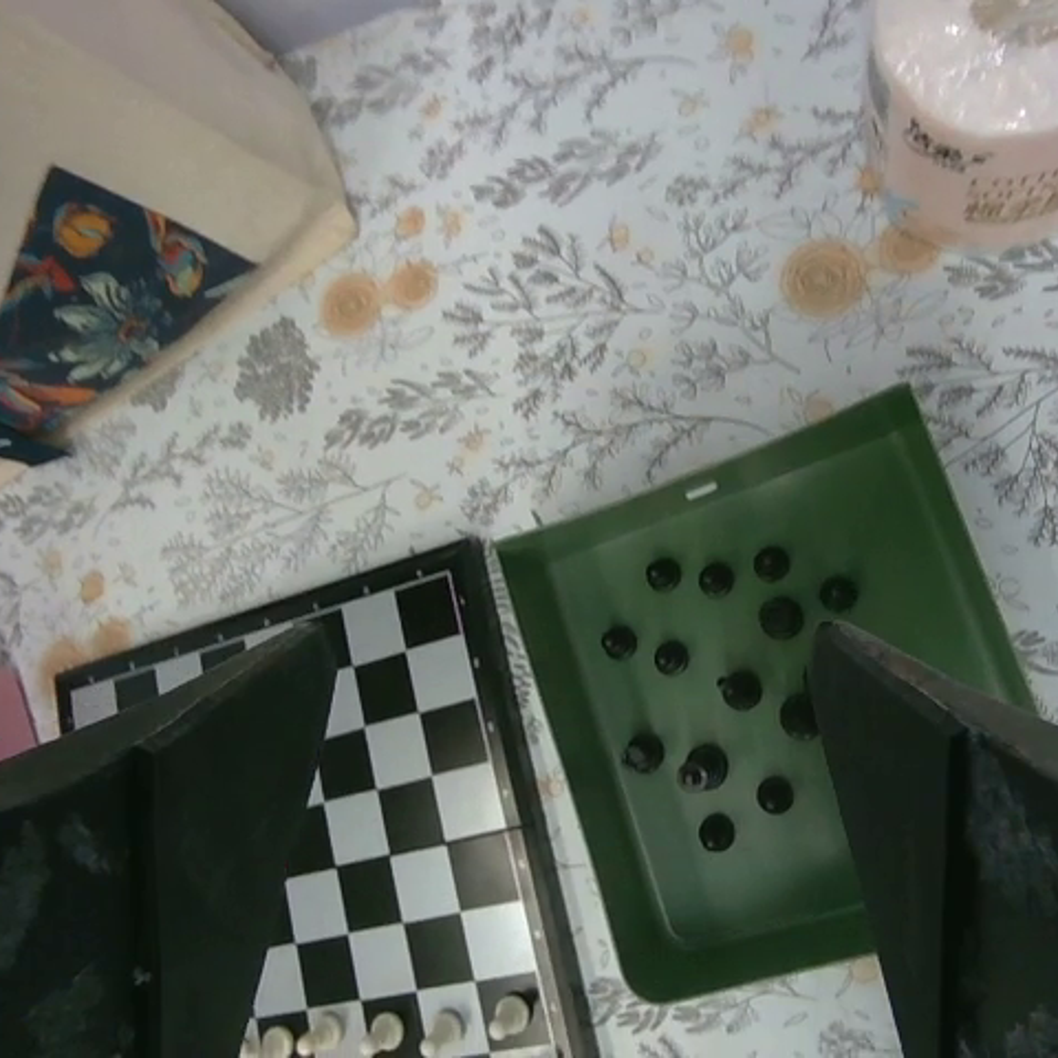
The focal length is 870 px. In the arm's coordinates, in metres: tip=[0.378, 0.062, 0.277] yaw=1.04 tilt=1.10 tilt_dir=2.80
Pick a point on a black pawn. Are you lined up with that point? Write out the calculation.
Black pawn: pixel (774, 792)
Going straight down, the gripper lands at: (768, 687)
Gap right in the picture ≈ 0.001 m
Gap up in the picture ≈ -0.046 m
Picture right, in the arm's axes = (cos(yaw), sin(yaw)) = (cos(1.04), sin(1.04)) = (0.506, 0.862)
Picture up, in the arm's axes = (-sin(yaw), cos(yaw)) = (-0.862, 0.506)
Move = gap right × picture right + gap up × picture up = 0.001 × (0.506, 0.862) + (-0.046) × (-0.862, 0.506) = (0.040, -0.022) m
Target = tip + move = (0.378, 0.062) + (0.040, -0.022) = (0.418, 0.040) m
Distance to move = √(0.040² + (-0.022)²) = 0.046 m
Lined up (within 0.02 m)? 0.046 ≥ 0.02, so no
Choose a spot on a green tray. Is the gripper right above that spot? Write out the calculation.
Green tray: pixel (847, 494)
Going straight down, the gripper lands at: (768, 687)
Gap right in the picture ≈ 0.040 m
Gap up in the picture ≈ 0.086 m
Picture right, in the arm's axes = (cos(yaw), sin(yaw)) = (cos(1.04), sin(1.04)) = (0.506, 0.862)
Picture up, in the arm's axes = (-sin(yaw), cos(yaw)) = (-0.862, 0.506)
Move = gap right × picture right + gap up × picture up = 0.040 × (0.506, 0.862) + 0.086 × (-0.862, 0.506) = (-0.054, 0.078) m
Target = tip + move = (0.378, 0.062) + (-0.054, 0.078) = (0.324, 0.140) m
Distance to move = √((-0.054)² + 0.078²) = 0.095 m
Lined up (within 0.02 m)? 0.095 ≥ 0.02, so no
